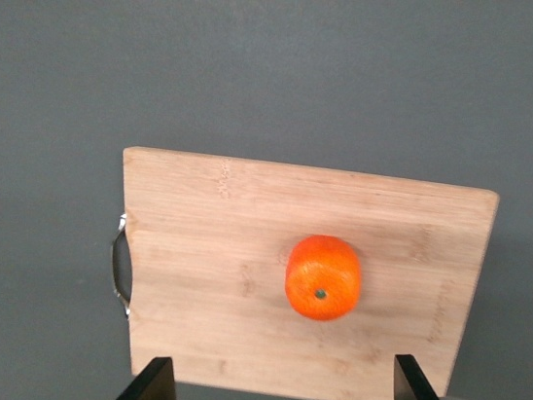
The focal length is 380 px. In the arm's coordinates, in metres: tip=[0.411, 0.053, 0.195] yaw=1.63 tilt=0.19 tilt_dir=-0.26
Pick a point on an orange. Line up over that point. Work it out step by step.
Orange: at (322, 274)
Going straight down, the gripper lands at: (306, 270)
Offset right in the picture ≈ 0.013 m
Offset up in the picture ≈ -0.004 m
Picture right, in the arm's axes = (cos(yaw), sin(yaw)) = (cos(1.63), sin(1.63)) = (-0.059, 0.998)
Picture up, in the arm's axes = (-sin(yaw), cos(yaw)) = (-0.998, -0.059)
Move = offset right * picture right + offset up * picture up = 0.013 * (-0.059, 0.998) + (-0.004) * (-0.998, -0.059) = (0.003, 0.013) m
Goal = tip + move = (0.411, 0.053) + (0.003, 0.013) = (0.414, 0.066) m
Length of the move = sqrt(0.003^2 + 0.013^2) = 0.013 m
Already lined up (within 0.02 m)? 0.013 < 0.02, so yes
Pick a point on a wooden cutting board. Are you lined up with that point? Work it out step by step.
Wooden cutting board: at (216, 223)
Going straight down, the gripper lands at: (306, 270)
Offset right in the picture ≈ -0.086 m
Offset up in the picture ≈ 0.025 m
Picture right, in the arm's axes = (cos(yaw), sin(yaw)) = (cos(1.63), sin(1.63)) = (-0.059, 0.998)
Picture up, in the arm's axes = (-sin(yaw), cos(yaw)) = (-0.998, -0.059)
Move = offset right * picture right + offset up * picture up = -0.086 * (-0.059, 0.998) + 0.025 * (-0.998, -0.059) = (-0.020, -0.087) m
Goal = tip + move = (0.411, 0.053) + (-0.020, -0.087) = (0.391, -0.034) m
Length of the move = sqrt((-0.020)^2 + (-0.087)^2) = 0.089 m
Lined up (within 0.02 m)? 0.089 >= 0.02, so no
